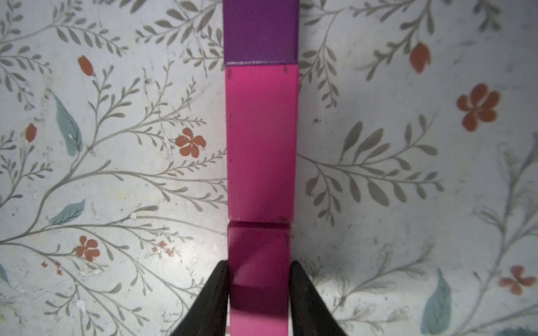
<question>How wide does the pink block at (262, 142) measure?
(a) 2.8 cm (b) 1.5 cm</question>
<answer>(a) 2.8 cm</answer>
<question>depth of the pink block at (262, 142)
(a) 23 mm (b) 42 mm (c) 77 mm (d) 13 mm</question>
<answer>(c) 77 mm</answer>
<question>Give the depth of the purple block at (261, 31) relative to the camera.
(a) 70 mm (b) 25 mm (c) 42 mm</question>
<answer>(a) 70 mm</answer>
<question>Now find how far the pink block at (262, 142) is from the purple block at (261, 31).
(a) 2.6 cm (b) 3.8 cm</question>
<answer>(b) 3.8 cm</answer>
